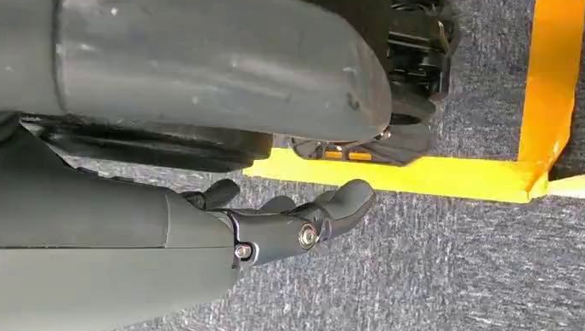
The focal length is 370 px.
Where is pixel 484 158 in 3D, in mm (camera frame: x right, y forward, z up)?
(318, 626, 12)

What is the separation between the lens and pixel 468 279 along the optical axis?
619mm

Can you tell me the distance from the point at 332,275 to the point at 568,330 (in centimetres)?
36.1

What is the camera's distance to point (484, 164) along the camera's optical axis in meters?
0.625

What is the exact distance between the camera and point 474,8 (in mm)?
650

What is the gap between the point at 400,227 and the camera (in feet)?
2.188

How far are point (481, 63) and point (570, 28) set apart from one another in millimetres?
132

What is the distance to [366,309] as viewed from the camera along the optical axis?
68.0 centimetres

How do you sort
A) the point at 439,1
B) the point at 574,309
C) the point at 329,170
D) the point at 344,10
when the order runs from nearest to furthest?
the point at 344,10, the point at 439,1, the point at 574,309, the point at 329,170

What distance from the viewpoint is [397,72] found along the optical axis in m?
0.251

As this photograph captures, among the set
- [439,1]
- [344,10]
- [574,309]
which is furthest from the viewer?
[574,309]

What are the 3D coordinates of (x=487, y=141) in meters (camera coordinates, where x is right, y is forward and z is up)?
(0.324, 0.626, 0.040)

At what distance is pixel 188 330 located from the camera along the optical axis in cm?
83.0

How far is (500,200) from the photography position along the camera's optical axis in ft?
2.004

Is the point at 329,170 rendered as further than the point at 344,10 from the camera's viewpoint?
Yes

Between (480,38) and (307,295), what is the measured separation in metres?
0.564

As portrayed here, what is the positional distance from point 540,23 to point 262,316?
732 millimetres

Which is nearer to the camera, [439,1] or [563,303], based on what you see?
[439,1]

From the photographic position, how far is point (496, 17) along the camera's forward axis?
2.083ft

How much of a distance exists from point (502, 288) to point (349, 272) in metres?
0.246

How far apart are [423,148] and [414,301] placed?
0.266 meters

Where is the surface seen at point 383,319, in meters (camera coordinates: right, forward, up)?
(0.161, 0.667, -0.274)

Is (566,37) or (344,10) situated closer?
(344,10)
